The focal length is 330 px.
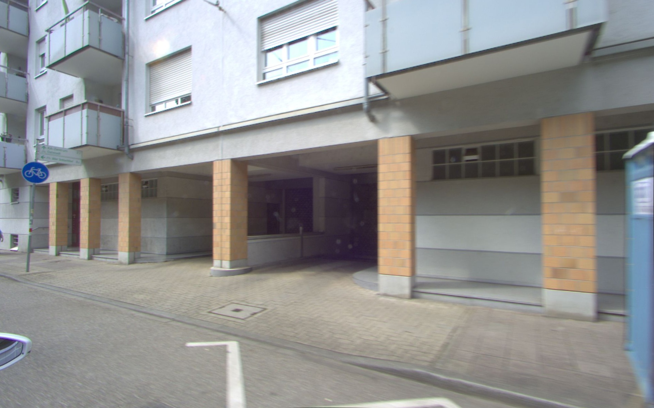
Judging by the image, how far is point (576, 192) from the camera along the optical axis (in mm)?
4687

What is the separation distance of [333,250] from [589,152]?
8943mm

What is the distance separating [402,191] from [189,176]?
9.20 m

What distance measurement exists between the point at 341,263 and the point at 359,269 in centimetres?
134

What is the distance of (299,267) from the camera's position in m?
9.10

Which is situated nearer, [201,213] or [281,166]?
[281,166]

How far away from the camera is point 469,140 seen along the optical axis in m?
6.64

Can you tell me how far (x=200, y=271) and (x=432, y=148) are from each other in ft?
20.7

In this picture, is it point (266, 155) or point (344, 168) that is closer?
point (266, 155)

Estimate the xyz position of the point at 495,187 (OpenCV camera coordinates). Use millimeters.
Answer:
(3211, -428, 6405)

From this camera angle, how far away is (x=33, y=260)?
37.0 ft

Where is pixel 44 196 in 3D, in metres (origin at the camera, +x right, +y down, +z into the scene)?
(-12.66, -0.61, 14.97)

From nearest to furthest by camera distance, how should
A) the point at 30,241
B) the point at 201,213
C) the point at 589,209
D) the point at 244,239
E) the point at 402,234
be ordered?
the point at 589,209 → the point at 402,234 → the point at 244,239 → the point at 201,213 → the point at 30,241

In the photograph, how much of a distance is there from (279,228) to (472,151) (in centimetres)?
1195

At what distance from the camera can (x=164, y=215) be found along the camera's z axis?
11765 millimetres

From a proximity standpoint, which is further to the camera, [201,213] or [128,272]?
[201,213]

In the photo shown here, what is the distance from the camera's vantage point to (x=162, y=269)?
910 centimetres

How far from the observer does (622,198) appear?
546 cm

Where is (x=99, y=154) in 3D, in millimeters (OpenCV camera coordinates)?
(-7688, -1820, 11271)

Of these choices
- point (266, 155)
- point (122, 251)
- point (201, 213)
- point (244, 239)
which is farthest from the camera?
point (201, 213)

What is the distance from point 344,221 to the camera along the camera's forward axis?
1335 centimetres

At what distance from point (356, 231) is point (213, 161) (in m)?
7.36

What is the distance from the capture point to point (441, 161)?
7004 millimetres
